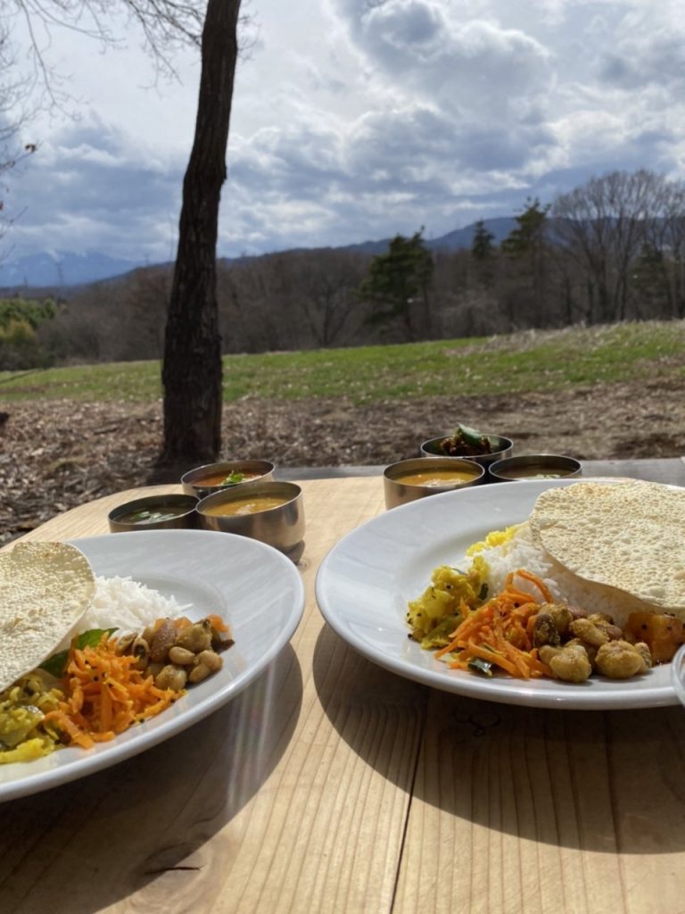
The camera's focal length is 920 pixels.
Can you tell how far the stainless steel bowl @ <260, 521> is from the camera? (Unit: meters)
about 0.723 meters
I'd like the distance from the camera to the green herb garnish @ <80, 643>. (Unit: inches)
about 21.7 inches
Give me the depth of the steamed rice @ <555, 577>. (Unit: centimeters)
about 60.5 centimeters
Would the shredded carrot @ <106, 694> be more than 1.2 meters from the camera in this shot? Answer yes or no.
no
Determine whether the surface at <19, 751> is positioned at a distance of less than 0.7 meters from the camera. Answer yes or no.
yes
